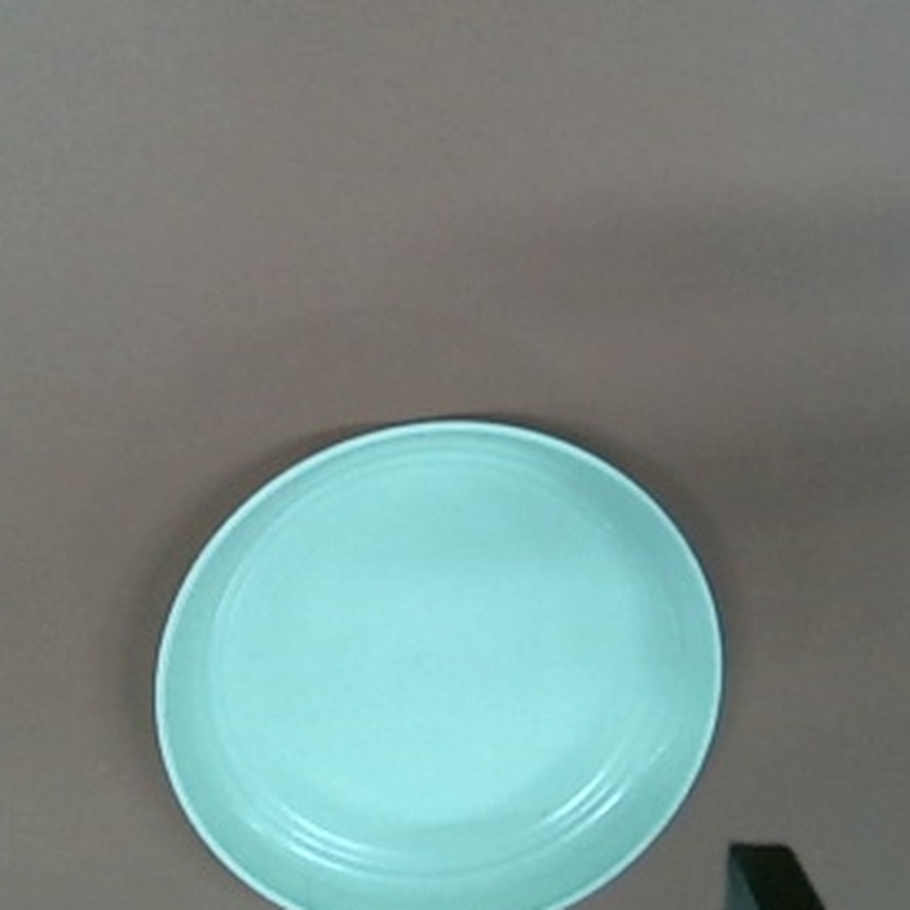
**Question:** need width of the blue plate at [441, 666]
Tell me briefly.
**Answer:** 19.9 cm wide.

